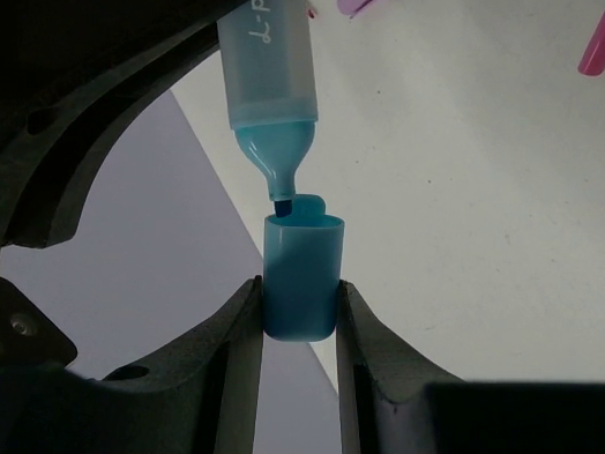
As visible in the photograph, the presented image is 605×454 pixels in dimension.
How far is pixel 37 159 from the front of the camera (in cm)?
11.1

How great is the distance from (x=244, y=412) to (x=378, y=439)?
2.38 inches

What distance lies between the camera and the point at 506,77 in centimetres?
27.5

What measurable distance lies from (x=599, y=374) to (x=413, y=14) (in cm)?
28.4

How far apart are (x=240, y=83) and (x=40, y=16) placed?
46 mm

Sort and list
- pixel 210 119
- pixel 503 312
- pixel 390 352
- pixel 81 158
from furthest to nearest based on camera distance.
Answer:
pixel 210 119 → pixel 503 312 → pixel 81 158 → pixel 390 352

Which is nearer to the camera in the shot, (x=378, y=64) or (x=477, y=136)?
(x=477, y=136)

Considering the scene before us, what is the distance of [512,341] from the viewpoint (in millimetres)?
361

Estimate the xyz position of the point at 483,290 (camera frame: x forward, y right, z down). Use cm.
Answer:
(36.4, 14.9, 5.2)

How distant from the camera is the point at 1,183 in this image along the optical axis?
10.5 cm

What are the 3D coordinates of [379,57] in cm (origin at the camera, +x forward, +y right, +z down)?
(35.4, 6.0, -13.3)

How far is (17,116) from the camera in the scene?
98mm

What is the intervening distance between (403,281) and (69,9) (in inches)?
15.39

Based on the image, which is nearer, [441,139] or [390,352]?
[390,352]

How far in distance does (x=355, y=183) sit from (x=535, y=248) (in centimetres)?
18.7

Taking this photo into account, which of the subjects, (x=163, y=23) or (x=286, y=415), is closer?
(x=163, y=23)

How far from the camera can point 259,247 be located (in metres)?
0.726

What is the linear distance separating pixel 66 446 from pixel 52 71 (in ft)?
0.302

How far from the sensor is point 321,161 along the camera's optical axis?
0.479m

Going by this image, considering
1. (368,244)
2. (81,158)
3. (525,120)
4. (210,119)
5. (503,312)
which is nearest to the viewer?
(81,158)

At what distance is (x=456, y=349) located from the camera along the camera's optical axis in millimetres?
423

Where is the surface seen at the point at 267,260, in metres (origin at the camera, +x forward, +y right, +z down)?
(0.135, -0.010, 0.010)

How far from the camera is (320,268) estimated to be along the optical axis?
0.132m
